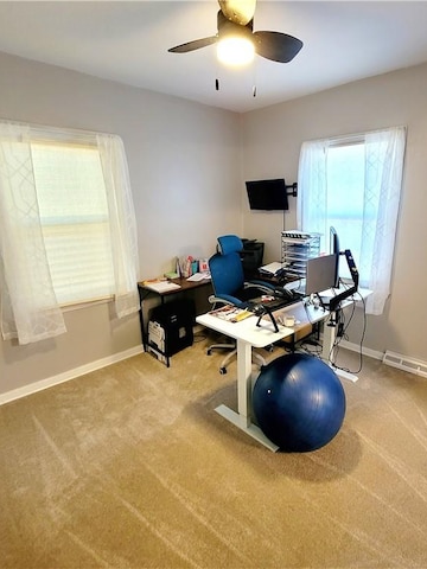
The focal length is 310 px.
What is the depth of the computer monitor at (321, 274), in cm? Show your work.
Edge pixels: (321, 255), (321, 291)
Real size: about 25.0 cm
Size in pixels = 291 - 255 = 36 px
Distance from the camera = focal length * real size / size in pixels = 310 * 25.0 / 36 = 215.3 cm
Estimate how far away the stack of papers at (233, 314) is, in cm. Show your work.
Edge pixels: (208, 314), (253, 314)
Real size: about 32.5 cm
Size in pixels = 253 - 208 = 45 px
Distance from the camera = focal length * real size / size in pixels = 310 * 32.5 / 45 = 223.9 cm
